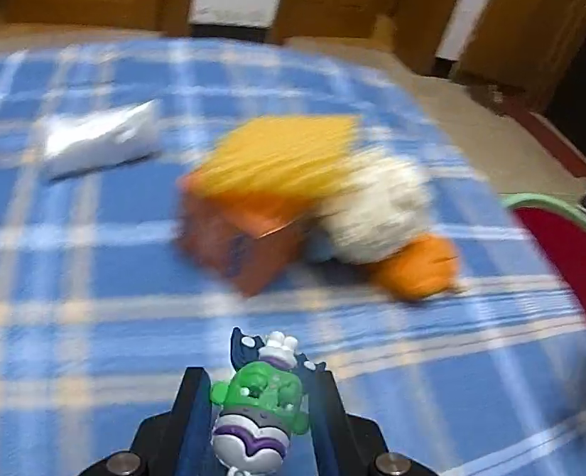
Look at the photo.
- From the camera, how far is the point at (155, 368)?
- Roughly 0.16 m.
- please estimate depth for the point at (29, 1)
- Roughly 1.54 m.
- Say which is more distant from the camera: the point at (398, 63) or the point at (307, 334).
- The point at (398, 63).
